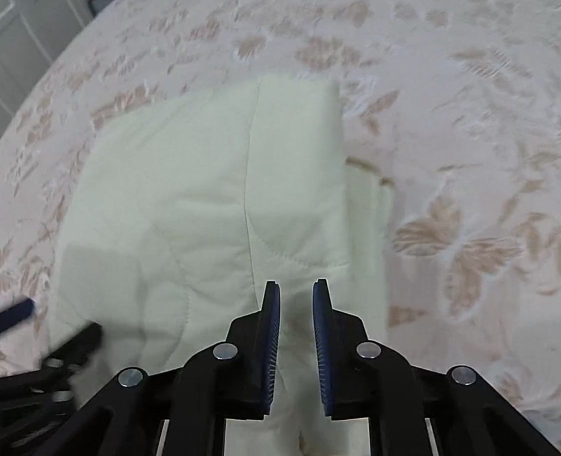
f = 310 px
The cover near x=195, y=190 has a depth from the camera of 15.6cm.
Taking depth into account, the cover near x=195, y=190 and the point at x=538, y=48 are 64.6cm apart.
In the depth comparison of the point at x=421, y=296 and the point at x=162, y=173, the closer one is the point at x=162, y=173.
Seen from the camera, the point at x=195, y=237 lies at a depth of 15.0cm.
The direct distance between the point at x=162, y=173 and the point at x=195, y=237 works out to 4.9cm.
The point at x=80, y=74 is farther from the camera than the point at x=538, y=48 by 22.5cm.
Of the point at x=175, y=235 and the point at x=473, y=121, the one with the larger depth is the point at x=473, y=121.
